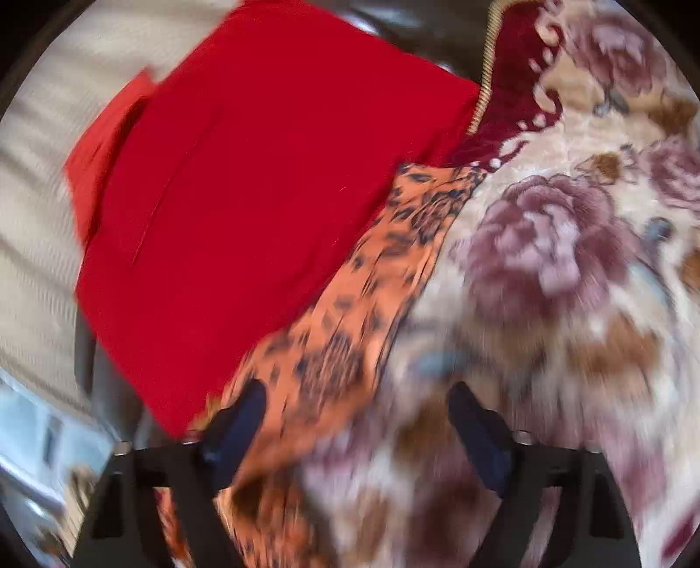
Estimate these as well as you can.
(1) For this image, determine the depth of the point at (380, 408).
[a] 315 mm
[b] 190 mm
Solution: b
(2) What distance separates the flowered blanket at (568, 261) from the camera?
[a] 132 mm
[b] 277 mm
Solution: a
(3) Check the photo: how much farther is the point at (394, 165) than the point at (466, 496)?
[a] 75 mm
[b] 203 mm
[c] 123 mm
Solution: b
(4) What's farther from the viewpoint: the point at (197, 197) or the point at (424, 281)?
[a] the point at (424, 281)
[b] the point at (197, 197)
Solution: b
(5) Can you tell how much farther the camera is from the point at (398, 111) than from the point at (316, 370)?
[a] 43 mm
[b] 29 mm
[c] 20 mm
[d] 62 mm
Solution: d
(6) How far off is the point at (380, 408) from the flowered blanket at (568, 261)?
[a] 84 mm
[b] 169 mm
Solution: b
(7) Let me check the distance from the point at (466, 496) to the point at (316, 370).
[a] 245 mm
[b] 112 mm
[c] 166 mm
[d] 76 mm
Solution: c
